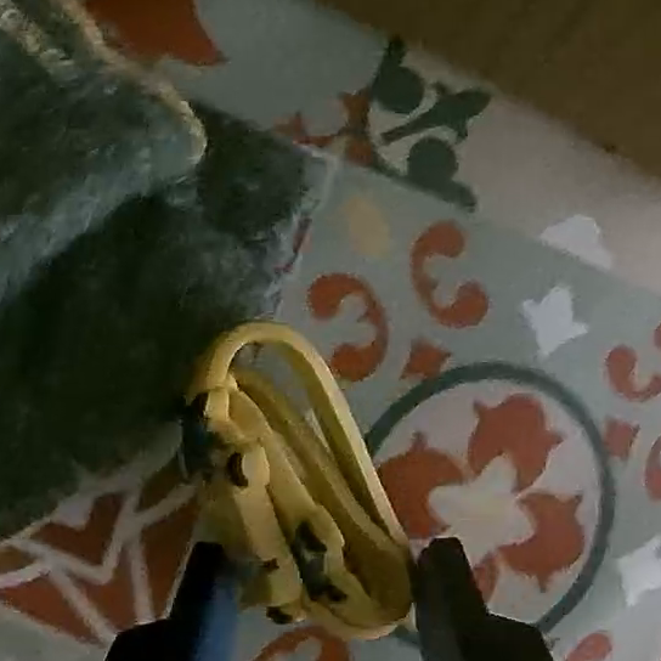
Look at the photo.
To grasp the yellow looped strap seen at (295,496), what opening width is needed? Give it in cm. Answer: Somewhere near 2.7 cm.
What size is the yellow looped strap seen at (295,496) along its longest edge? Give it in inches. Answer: That's around 2.1 in.
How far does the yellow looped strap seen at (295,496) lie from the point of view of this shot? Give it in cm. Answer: About 11.4 cm.
